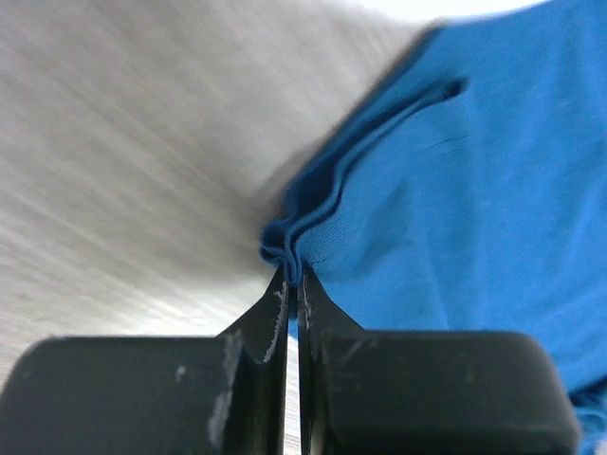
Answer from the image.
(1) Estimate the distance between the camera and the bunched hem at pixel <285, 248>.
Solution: 14.4 centimeters
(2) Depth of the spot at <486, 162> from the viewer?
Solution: 17.1 centimeters
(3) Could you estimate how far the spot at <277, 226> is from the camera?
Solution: 14.4 centimeters
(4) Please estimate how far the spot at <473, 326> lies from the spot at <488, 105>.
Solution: 13.1 centimeters
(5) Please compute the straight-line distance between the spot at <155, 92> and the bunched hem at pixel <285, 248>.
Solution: 7.0 centimeters
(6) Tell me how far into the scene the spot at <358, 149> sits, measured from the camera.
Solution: 14.4 centimeters
